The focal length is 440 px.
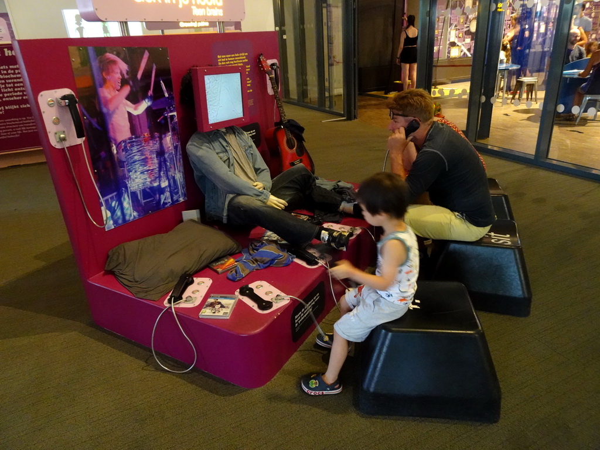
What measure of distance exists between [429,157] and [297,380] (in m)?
1.20

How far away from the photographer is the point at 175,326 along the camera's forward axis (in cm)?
189

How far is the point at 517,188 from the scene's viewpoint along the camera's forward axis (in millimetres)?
3785

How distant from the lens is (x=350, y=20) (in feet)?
20.2

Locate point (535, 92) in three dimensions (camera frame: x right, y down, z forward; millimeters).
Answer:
(2329, -1311, 4328)

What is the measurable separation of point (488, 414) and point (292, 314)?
84 centimetres

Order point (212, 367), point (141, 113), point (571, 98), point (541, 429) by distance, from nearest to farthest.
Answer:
point (541, 429)
point (212, 367)
point (141, 113)
point (571, 98)

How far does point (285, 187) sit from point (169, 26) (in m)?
1.29

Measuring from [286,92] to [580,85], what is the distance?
5691 millimetres

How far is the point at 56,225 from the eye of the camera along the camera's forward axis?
354 centimetres

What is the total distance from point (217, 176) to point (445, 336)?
143 cm

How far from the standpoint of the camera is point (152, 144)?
7.66 ft

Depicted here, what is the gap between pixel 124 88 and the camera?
2133 mm

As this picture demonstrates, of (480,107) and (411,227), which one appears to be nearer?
(411,227)

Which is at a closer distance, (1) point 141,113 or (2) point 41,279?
(1) point 141,113

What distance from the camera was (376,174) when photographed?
1465 mm

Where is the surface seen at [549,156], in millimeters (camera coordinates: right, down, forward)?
(2460, -679, 4324)

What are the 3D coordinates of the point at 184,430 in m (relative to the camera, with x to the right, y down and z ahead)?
(-0.42, 0.76, 1.61)

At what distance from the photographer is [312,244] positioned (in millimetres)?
2418

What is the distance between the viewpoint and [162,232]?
8.30ft

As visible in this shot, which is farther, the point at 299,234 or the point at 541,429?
the point at 299,234

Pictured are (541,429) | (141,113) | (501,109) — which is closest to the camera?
(541,429)

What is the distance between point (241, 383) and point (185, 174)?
133cm
